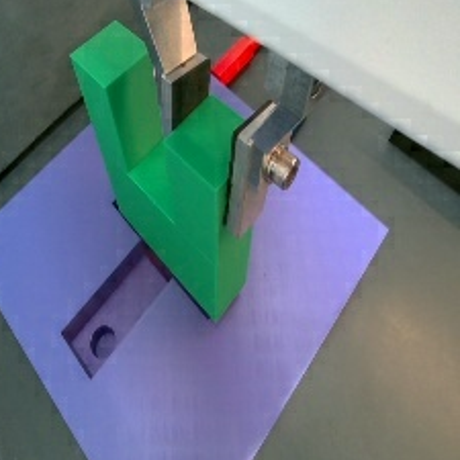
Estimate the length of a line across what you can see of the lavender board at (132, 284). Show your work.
Actual size ≈ 24.0 cm
Opposite edges: (4, 207), (297, 383)
Size in pixels = √((297 - 4)² + (383 - 207)²) = 342 px
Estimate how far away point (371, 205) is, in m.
0.31
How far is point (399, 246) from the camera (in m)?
0.29
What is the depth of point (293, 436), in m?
0.24
